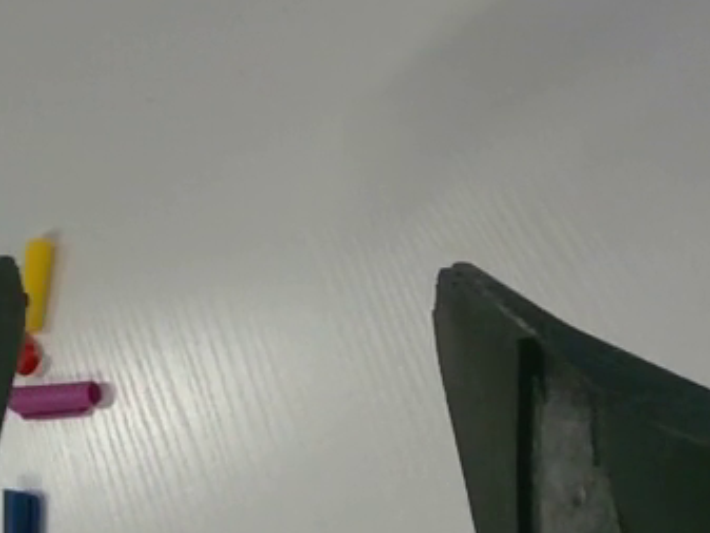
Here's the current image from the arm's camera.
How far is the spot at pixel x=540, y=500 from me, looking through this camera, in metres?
0.099
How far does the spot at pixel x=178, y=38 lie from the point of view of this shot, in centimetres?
37.4
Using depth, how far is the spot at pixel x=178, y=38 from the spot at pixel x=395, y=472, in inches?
8.4
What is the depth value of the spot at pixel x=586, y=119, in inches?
12.2
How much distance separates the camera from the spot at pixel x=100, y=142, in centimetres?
37.6
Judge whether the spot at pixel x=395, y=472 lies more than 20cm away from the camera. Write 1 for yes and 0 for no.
1
